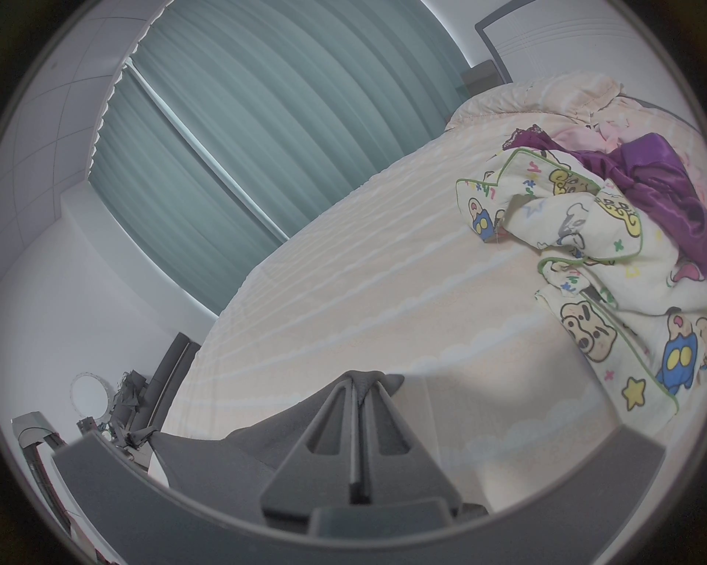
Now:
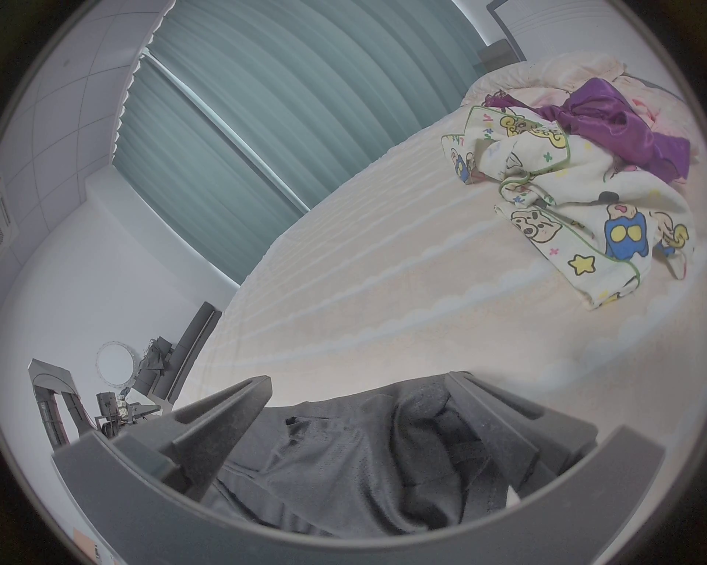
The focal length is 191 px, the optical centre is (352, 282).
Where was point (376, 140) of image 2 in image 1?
[357, 166]
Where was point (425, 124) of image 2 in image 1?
[408, 149]
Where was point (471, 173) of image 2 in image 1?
[497, 231]
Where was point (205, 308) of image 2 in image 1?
[179, 340]
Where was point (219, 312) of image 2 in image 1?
[195, 344]
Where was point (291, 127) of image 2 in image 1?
[269, 151]
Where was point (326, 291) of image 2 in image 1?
[311, 378]
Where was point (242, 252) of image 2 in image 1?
[218, 281]
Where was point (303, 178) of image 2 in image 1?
[281, 204]
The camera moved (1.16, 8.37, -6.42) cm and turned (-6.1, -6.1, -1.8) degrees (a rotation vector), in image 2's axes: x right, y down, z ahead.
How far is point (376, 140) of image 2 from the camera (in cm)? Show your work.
In image 1: (357, 166)
Lens distortion: too large to triangulate
Depth ≈ 114.3 cm
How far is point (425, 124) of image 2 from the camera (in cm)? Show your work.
In image 1: (408, 149)
Lens distortion: too large to triangulate
Depth ≈ 102.3 cm
